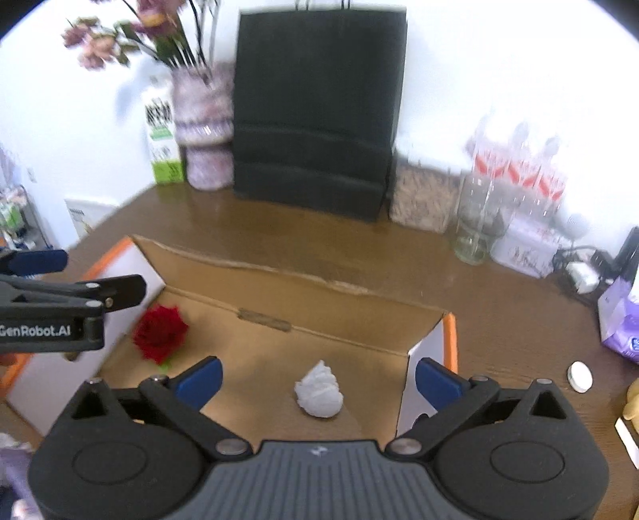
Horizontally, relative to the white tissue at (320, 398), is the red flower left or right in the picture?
left

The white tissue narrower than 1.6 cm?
Nope

